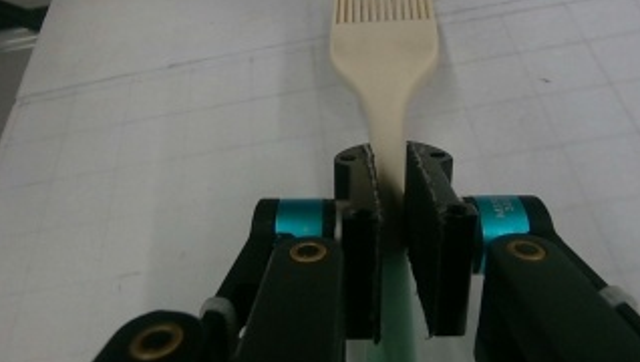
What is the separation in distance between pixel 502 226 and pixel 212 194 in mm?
93

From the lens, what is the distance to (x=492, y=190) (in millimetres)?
123

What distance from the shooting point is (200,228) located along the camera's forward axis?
134mm

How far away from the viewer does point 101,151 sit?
155 millimetres

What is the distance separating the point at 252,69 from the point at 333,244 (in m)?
0.113

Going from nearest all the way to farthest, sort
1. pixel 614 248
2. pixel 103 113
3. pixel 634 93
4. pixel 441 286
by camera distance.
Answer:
pixel 441 286, pixel 614 248, pixel 634 93, pixel 103 113

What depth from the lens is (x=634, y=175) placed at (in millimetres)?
117

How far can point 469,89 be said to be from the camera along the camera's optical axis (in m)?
0.141

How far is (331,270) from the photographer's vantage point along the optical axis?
0.061m

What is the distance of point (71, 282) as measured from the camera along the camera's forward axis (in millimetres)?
132

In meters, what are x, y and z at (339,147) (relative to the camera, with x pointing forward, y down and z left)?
(0.139, -0.011, -0.006)

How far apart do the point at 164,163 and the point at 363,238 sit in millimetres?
98

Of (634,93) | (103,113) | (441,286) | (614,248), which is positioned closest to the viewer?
(441,286)

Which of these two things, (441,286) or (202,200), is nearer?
(441,286)

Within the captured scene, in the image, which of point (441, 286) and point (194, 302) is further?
point (194, 302)

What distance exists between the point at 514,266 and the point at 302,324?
0.031 meters

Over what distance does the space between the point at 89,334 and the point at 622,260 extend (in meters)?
0.142

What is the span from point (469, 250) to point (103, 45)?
0.176 m

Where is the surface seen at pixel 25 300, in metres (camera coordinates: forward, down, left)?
(0.132, 0.035, 0.085)

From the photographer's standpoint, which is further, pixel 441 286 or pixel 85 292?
pixel 85 292

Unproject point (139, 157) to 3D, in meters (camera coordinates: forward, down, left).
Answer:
(0.151, -0.008, 0.061)

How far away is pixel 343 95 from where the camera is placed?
14.9cm

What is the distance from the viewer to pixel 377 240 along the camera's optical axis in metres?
0.071
